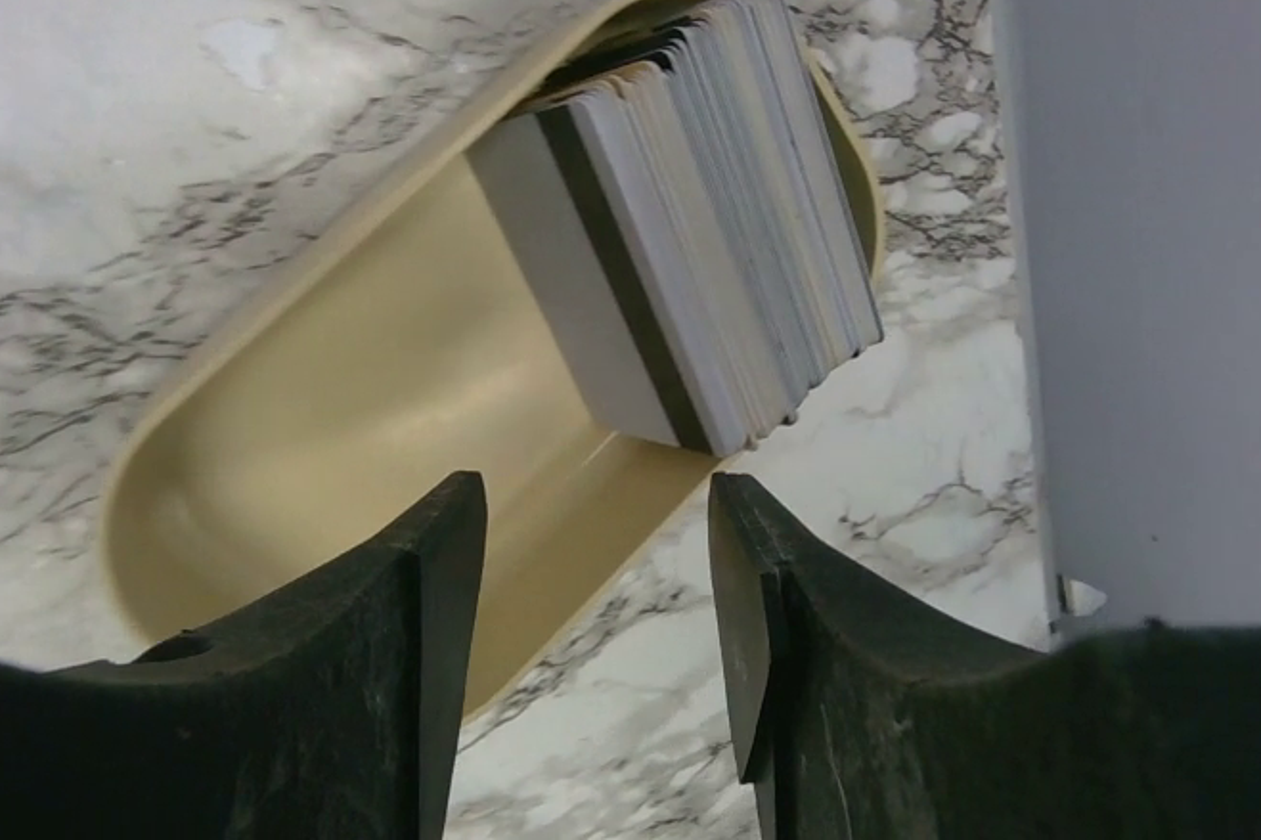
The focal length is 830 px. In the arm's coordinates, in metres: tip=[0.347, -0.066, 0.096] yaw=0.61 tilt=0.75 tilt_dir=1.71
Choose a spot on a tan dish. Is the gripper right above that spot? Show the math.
Tan dish: at (379, 379)
Where the gripper would land: (491, 393)
Error right in the image ≈ -0.028 m
Error up in the image ≈ 0.006 m
Image right, in the arm's axes = (cos(yaw), sin(yaw)) = (cos(0.61), sin(0.61)) = (0.820, 0.573)
Image up, in the arm's axes = (-sin(yaw), cos(yaw)) = (-0.573, 0.820)
Move = error right × image right + error up × image up = -0.028 × (0.820, 0.573) + 0.006 × (-0.573, 0.820) = (-0.026, -0.011) m
Goal = tip + move = (0.347, -0.066) + (-0.026, -0.011) = (0.321, -0.077) m
Length of the move = √((-0.026)² + (-0.011)²) = 0.028 m
Lined up (within 0.02 m)? 0.028 ≥ 0.02, so no
